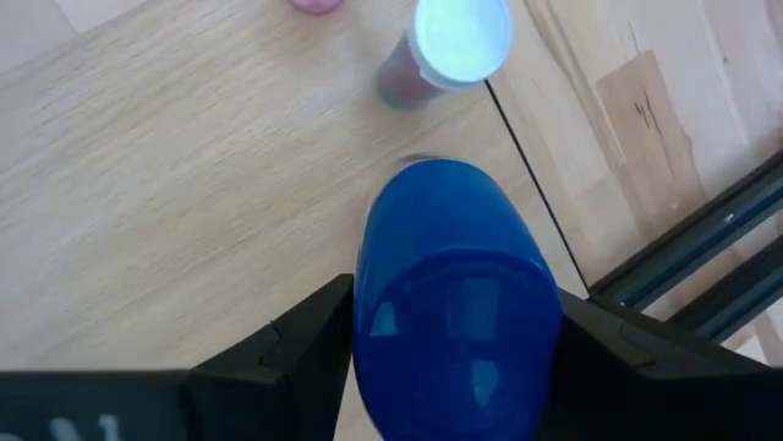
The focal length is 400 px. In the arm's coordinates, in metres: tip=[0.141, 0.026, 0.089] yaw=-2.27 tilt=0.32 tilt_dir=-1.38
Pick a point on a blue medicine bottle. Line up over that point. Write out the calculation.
Blue medicine bottle: at (454, 288)
Spot straight below the gripper: (436, 290)
Gap right in the picture ≈ -0.008 m (measured parallel to the ground, though from here the point appears right of the landing spot)
Gap up in the picture ≈ 0.011 m
Picture right, in the arm's axes = (cos(yaw), sin(yaw)) = (cos(-2.27), sin(-2.27)) = (-0.644, -0.765)
Picture up, in the arm's axes = (-sin(yaw), cos(yaw)) = (0.765, -0.644)
Move = gap right · picture right + gap up · picture up = -0.008 · (-0.644, -0.765) + 0.011 · (0.765, -0.644) = (0.014, -0.001) m
Goal = tip + move = (0.141, 0.026) + (0.014, -0.001) = (0.155, 0.025) m
Distance to move = √(0.014² + (-0.001)²) = 0.014 m
Lined up before moving (within 0.02 m)? 0.014 < 0.02, so yes
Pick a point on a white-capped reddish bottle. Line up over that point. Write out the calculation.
White-capped reddish bottle: at (450, 43)
Spot straight below the gripper: (436, 290)
Gap right in the picture ≈ 0.002 m
Gap up in the picture ≈ 0.063 m
Picture right, in the arm's axes = (cos(yaw), sin(yaw)) = (cos(-2.27), sin(-2.27)) = (-0.644, -0.765)
Picture up, in the arm's axes = (-sin(yaw), cos(yaw)) = (0.765, -0.644)
Move = gap right · picture right + gap up · picture up = 0.002 · (-0.644, -0.765) + 0.063 · (0.765, -0.644) = (0.047, -0.042) m
Goal = tip + move = (0.141, 0.026) + (0.047, -0.042) = (0.188, -0.016) m
Distance to move = √(0.047² + (-0.042)²) = 0.063 m
Lined up before moving (within 0.02 m)? 0.063 ≥ 0.02, so no
